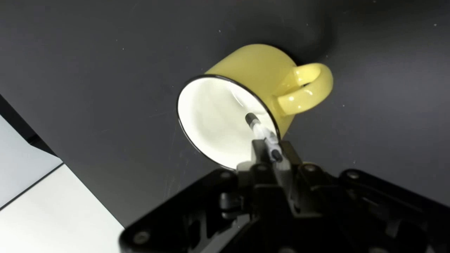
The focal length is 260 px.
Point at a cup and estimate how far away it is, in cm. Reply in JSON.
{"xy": [257, 83], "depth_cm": 17.7}
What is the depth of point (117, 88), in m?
0.41
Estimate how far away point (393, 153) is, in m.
0.25
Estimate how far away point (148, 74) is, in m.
0.35
